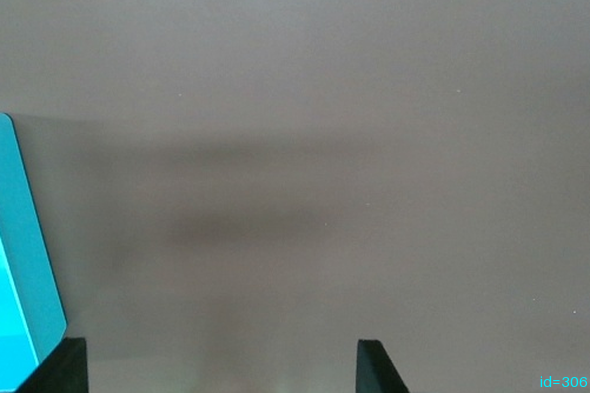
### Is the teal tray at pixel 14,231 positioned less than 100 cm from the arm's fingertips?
Yes.

